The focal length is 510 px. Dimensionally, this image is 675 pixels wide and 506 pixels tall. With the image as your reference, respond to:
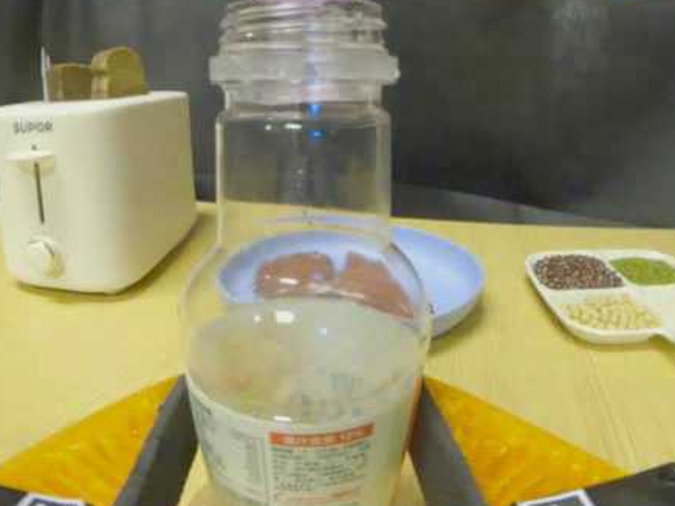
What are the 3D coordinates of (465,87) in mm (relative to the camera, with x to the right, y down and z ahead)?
(181, -259, 655)

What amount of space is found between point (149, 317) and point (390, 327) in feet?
0.93

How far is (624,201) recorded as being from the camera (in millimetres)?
635

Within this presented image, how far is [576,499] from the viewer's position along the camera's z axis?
7.6 cm

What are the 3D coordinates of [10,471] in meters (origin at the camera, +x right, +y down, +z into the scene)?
(-0.070, 0.059, 0.085)

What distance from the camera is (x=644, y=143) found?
1.942 ft

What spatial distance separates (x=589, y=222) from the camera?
66.5 cm

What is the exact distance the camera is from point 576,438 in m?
0.23

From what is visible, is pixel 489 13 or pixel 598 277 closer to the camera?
pixel 598 277

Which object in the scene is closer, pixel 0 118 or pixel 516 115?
pixel 0 118

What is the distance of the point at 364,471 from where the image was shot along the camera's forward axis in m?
0.12

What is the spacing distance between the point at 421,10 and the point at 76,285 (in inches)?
23.52

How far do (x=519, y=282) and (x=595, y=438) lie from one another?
0.643ft

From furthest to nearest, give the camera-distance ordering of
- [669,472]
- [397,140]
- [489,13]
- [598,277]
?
[397,140] > [489,13] > [598,277] > [669,472]

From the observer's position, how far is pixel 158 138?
41.4cm

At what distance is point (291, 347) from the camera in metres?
0.10

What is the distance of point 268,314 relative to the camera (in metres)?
0.10

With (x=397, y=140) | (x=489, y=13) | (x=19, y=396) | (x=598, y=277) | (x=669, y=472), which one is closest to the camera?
(x=669, y=472)

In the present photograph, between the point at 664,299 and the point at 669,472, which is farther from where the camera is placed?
the point at 664,299

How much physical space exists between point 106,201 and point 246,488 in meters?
0.30

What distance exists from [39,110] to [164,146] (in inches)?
5.25

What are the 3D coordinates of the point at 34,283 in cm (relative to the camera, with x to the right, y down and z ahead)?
(-24.7, 3.7, 36.7)
